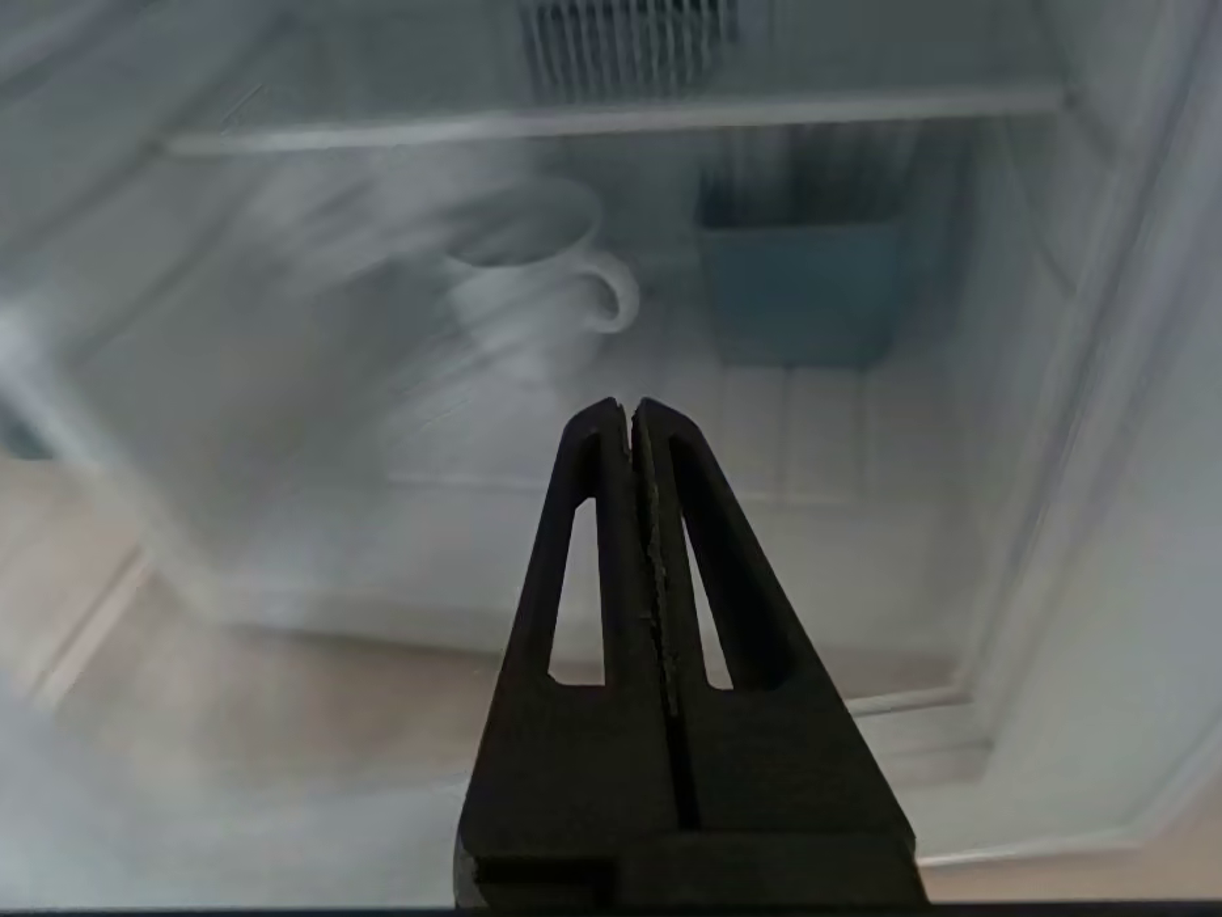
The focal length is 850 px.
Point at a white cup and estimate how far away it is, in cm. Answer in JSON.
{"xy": [546, 296], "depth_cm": 36.8}
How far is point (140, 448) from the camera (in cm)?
33.2
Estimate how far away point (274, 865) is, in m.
0.329
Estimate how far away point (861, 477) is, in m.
0.332
